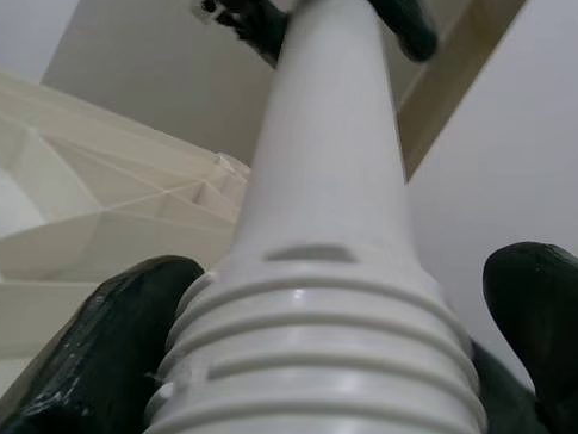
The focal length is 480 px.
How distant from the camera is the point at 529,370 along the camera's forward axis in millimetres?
83

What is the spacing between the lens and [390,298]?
6.2cm

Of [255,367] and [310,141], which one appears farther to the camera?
[310,141]

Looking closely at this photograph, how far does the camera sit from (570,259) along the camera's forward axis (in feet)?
0.27

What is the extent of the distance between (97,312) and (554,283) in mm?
71

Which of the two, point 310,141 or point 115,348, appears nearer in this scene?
point 115,348

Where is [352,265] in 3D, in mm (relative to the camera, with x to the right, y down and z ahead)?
(8, 6, 64)

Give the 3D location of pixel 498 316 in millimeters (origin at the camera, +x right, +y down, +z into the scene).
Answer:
(41, 20, 93)

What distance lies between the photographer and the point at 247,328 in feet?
0.20

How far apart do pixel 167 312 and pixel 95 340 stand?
14mm

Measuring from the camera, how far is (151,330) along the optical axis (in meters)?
0.07

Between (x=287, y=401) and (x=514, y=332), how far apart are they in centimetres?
5.3

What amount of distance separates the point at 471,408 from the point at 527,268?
1.33 inches

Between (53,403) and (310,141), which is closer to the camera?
(53,403)

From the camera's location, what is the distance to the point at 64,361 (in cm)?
6.3

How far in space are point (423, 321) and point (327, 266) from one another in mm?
14

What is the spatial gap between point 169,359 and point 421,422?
3.3 cm

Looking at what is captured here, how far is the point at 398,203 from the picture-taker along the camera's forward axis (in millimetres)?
89

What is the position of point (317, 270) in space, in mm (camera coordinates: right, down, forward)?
(4, 7, 62)

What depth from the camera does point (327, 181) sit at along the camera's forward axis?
0.09 meters

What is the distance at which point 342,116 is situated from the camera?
106 millimetres
